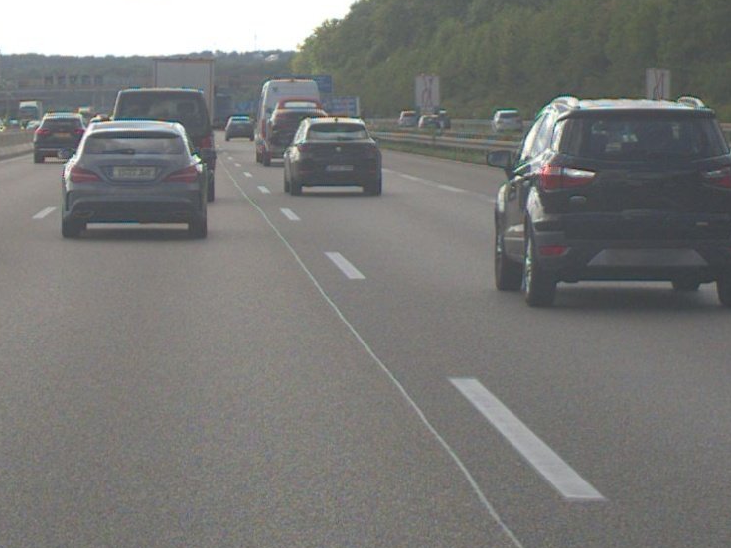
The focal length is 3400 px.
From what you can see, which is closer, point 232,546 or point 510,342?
point 232,546

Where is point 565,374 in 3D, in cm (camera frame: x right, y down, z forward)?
(114, 57, 1954)

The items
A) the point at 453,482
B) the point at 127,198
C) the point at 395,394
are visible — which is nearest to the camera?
the point at 453,482

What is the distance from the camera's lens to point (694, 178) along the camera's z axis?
25089 mm

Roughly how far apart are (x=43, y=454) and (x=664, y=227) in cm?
1075

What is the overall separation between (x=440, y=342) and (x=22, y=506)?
31.1 ft

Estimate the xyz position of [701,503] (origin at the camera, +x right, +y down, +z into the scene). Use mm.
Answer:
(1312, 890, 13401)

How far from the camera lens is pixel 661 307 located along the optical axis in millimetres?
26068

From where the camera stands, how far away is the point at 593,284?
2544 cm

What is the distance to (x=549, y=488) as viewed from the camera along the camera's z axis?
547 inches

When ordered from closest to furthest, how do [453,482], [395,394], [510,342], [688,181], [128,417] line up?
[453,482] → [128,417] → [395,394] → [510,342] → [688,181]

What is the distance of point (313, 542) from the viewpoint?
39.7 feet

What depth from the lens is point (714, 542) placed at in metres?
12.2

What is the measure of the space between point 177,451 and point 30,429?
1.14 m

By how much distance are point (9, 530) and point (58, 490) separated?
4.50ft

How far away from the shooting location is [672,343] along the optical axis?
73.6ft

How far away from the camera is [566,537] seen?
12.3m

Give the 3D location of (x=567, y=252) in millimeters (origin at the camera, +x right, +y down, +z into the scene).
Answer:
(1586, -170, 26776)

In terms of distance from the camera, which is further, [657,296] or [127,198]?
[127,198]

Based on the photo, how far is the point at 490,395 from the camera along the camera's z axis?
18.2 meters

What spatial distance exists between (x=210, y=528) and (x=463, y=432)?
383cm

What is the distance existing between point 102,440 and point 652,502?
3.31m

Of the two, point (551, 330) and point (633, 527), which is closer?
point (633, 527)
